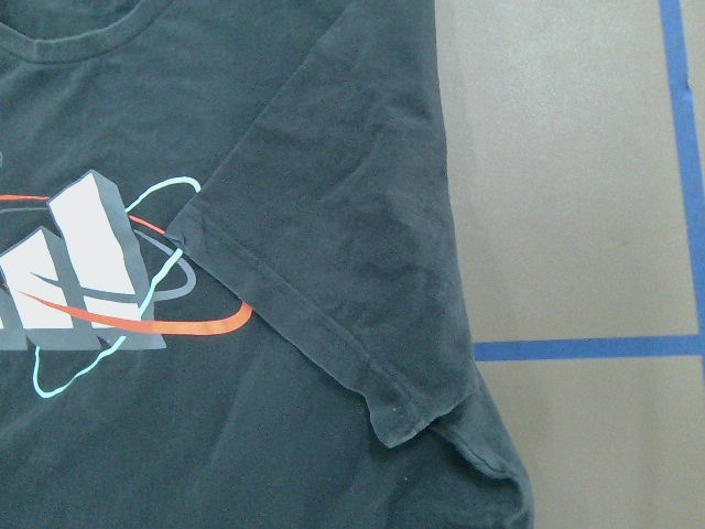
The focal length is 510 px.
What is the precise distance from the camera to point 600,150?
0.879 ft

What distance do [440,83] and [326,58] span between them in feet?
0.222

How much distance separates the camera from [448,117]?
28.7cm

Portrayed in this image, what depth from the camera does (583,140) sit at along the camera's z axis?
0.887ft

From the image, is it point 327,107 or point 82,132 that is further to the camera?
point 82,132

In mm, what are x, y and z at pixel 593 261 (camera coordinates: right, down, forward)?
(123, -1, 262)

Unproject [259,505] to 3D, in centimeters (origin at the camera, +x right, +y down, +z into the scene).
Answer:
(-5.1, 13.0, 27.3)

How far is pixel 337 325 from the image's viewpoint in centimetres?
27.1

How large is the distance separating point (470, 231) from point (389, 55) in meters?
0.109

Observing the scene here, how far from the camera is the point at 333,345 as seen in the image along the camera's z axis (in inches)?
10.66

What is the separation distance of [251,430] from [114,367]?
97 millimetres

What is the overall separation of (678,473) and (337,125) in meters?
0.247

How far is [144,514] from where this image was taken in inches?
11.31

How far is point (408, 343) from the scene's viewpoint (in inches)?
9.88

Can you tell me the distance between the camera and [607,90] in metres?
0.271

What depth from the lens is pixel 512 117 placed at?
0.279 m

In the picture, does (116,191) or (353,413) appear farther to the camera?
(116,191)

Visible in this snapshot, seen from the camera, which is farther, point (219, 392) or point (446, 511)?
point (219, 392)

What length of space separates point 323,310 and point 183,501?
0.133m

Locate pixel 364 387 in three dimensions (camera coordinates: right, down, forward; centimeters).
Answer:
(0.5, 6.4, 26.0)

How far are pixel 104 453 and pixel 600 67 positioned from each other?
35.5 centimetres

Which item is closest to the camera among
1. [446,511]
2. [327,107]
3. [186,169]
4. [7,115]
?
[446,511]

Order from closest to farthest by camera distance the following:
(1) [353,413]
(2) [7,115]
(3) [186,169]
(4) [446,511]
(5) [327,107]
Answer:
(4) [446,511] < (1) [353,413] < (5) [327,107] < (3) [186,169] < (2) [7,115]
